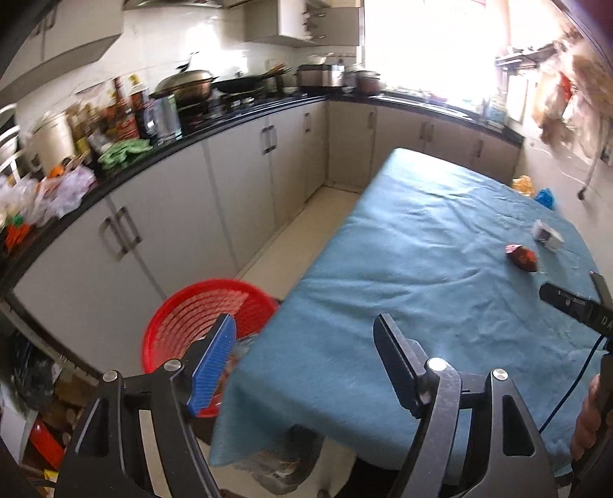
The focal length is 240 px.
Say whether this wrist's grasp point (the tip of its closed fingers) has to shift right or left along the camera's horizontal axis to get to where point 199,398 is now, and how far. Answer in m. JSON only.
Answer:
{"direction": "left", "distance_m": 0.037}

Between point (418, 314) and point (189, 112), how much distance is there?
1153 millimetres

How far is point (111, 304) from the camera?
0.530 meters

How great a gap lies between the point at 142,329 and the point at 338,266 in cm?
77.9

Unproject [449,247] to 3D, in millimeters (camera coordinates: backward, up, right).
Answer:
(-295, 11, 209)

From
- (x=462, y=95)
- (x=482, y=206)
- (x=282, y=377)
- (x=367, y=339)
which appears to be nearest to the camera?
(x=282, y=377)

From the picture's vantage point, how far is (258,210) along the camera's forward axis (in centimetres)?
115.1

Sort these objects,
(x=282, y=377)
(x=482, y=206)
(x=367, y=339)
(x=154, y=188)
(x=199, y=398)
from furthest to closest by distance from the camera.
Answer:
(x=154, y=188) → (x=482, y=206) → (x=367, y=339) → (x=282, y=377) → (x=199, y=398)

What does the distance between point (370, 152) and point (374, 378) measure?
5.475 feet

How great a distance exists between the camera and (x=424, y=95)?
139.7cm

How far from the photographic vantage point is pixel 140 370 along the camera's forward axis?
2.200ft

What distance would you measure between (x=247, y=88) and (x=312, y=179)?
2.617 ft

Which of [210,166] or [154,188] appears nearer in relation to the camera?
[154,188]

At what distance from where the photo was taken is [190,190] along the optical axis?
2.385 ft

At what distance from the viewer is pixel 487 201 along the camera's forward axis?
41.0 centimetres

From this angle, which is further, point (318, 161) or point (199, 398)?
point (318, 161)

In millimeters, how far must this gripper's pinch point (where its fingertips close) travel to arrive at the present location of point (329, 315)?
100

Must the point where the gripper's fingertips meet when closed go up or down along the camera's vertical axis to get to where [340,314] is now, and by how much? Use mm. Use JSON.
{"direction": "down", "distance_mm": 23}

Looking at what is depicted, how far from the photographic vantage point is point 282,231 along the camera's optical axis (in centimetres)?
146.8

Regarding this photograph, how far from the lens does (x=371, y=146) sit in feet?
4.976

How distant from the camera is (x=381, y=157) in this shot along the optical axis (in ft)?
5.034

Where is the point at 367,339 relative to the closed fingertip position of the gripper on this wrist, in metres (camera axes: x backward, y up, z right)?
(-0.073, -0.044, 0.058)

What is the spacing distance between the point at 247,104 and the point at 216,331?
120.5 centimetres

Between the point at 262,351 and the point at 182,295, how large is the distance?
20.1cm

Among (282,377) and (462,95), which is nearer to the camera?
(282,377)

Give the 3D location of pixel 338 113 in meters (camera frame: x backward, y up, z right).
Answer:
(-1.452, 1.014, 0.238)

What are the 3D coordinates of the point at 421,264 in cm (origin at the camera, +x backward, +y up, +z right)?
(-27.2, -1.1, 14.7)
